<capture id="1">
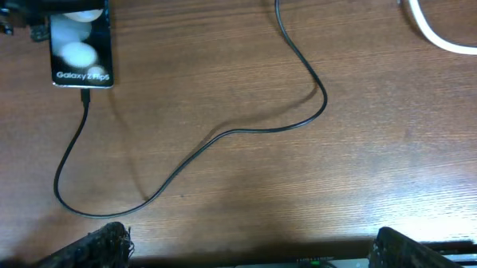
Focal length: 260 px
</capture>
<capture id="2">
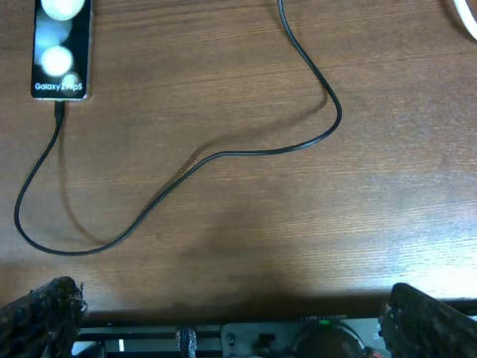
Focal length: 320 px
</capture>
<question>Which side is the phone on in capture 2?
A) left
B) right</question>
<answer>A</answer>
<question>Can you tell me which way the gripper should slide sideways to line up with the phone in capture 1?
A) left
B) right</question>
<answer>A</answer>
